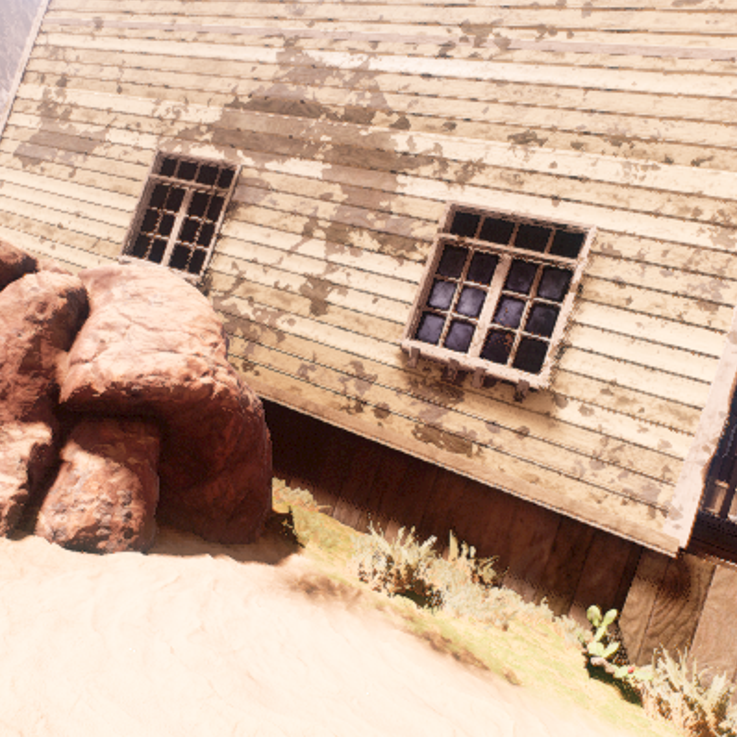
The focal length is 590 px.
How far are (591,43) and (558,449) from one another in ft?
12.4

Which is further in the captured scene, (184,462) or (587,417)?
(587,417)

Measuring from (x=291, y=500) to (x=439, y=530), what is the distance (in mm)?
1497

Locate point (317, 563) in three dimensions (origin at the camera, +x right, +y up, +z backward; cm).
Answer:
(-40, -148, -453)

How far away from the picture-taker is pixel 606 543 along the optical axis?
508 centimetres

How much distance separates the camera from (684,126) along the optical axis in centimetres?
518

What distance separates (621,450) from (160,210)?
590 centimetres

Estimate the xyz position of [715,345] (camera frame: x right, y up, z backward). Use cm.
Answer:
(276, 19, -488)

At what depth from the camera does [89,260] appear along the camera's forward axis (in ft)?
24.9

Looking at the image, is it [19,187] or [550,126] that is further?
[19,187]

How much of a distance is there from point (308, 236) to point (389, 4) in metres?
2.71

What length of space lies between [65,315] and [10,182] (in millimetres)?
5935

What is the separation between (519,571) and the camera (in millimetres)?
5297

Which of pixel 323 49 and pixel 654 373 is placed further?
pixel 323 49

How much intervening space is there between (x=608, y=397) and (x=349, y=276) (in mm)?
2739

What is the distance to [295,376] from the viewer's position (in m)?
6.23

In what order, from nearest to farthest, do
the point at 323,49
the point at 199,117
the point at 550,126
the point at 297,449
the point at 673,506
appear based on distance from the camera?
the point at 673,506, the point at 550,126, the point at 297,449, the point at 323,49, the point at 199,117

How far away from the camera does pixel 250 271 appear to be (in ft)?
21.8

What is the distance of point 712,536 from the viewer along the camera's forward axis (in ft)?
21.8

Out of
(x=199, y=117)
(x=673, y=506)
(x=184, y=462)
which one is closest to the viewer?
(x=184, y=462)

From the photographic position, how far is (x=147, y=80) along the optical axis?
766 centimetres

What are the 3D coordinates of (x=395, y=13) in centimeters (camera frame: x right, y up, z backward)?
(28, 388, -639)

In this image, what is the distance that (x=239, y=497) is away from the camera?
4.34 m
